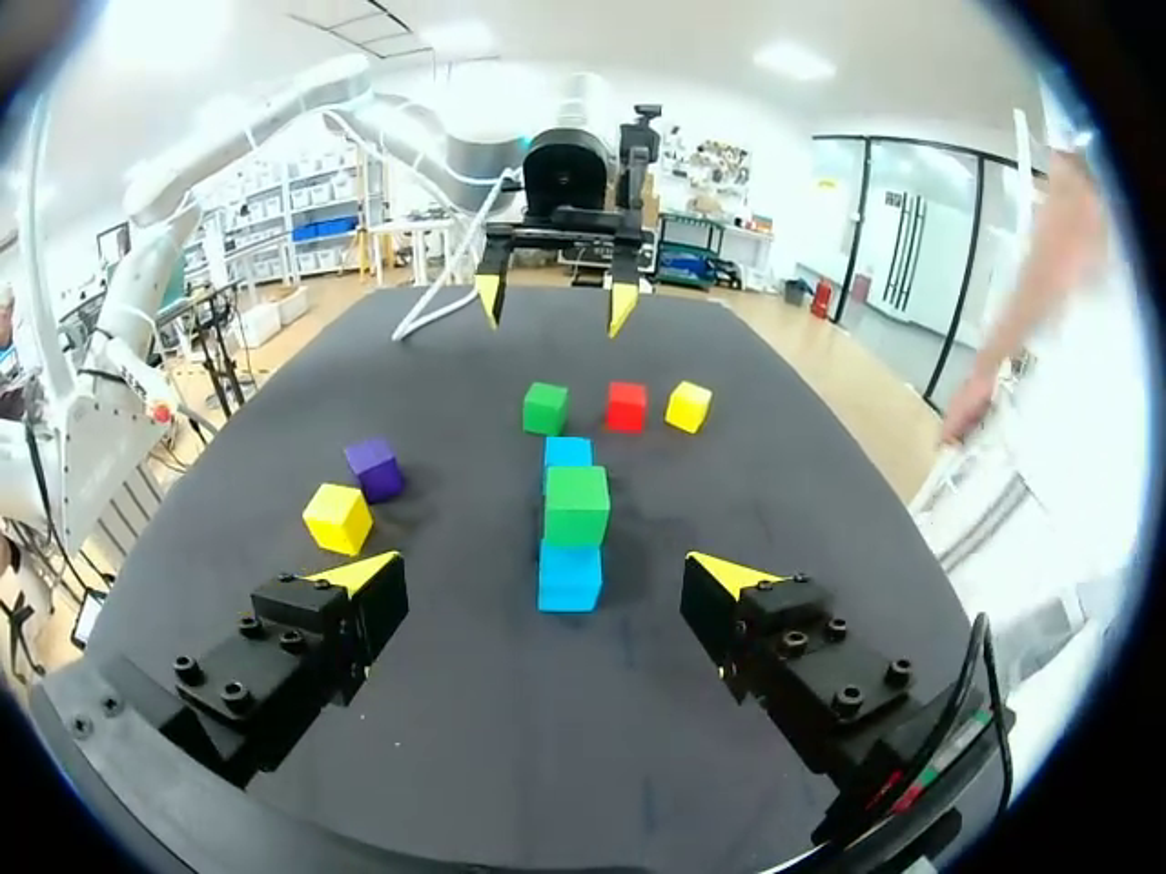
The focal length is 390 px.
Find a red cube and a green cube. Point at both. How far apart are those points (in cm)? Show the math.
Red cube: at (625, 396), depth ≈ 31.6 cm
Green cube: at (576, 510), depth ≈ 17.4 cm
Gap in the image plane ≈ 7.9 cm
Depth gap = 31.6 - 17.4 = 14.2 cm
Distance = √(gap in the image plane² + depth gap²) = √(7.9² + 14.2²) = 16.2 cm
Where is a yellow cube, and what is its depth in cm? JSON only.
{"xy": [337, 518], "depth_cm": 18.8}
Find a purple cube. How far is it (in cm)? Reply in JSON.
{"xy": [374, 465], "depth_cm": 22.8}
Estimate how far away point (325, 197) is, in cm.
320.9
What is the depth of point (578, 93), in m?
0.289
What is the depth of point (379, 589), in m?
0.080
